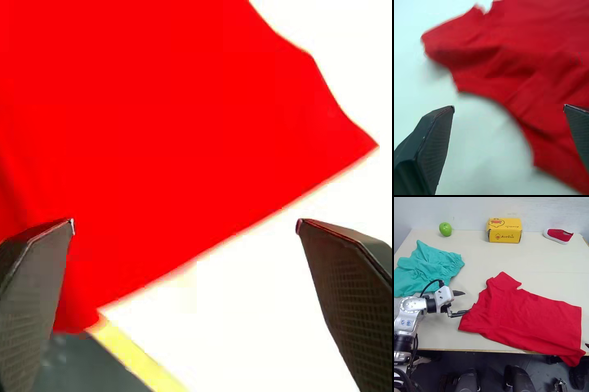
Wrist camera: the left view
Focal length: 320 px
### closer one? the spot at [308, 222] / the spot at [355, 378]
spot at [355, 378]

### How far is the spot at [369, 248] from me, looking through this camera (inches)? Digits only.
2.9

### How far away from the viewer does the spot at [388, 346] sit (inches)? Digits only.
2.6

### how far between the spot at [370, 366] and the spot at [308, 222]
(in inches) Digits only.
1.7

